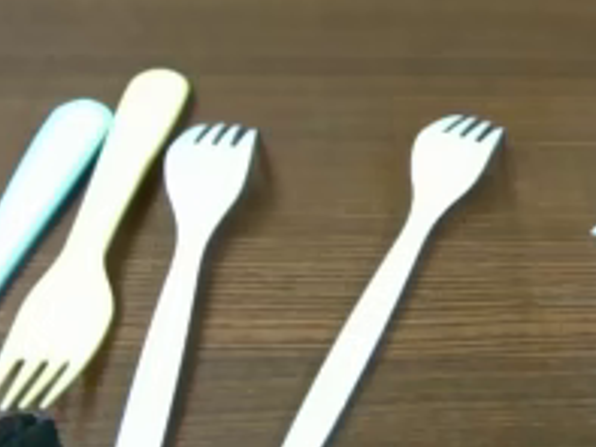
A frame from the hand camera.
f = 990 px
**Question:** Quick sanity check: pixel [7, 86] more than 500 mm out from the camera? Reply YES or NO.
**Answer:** NO

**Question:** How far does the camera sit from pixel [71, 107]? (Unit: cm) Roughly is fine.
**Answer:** 38

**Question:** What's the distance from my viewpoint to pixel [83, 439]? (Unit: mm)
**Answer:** 287

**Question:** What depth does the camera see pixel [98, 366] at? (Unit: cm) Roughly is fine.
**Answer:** 30

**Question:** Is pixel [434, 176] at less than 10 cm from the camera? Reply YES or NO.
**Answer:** NO

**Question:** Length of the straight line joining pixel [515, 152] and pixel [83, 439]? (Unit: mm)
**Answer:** 180

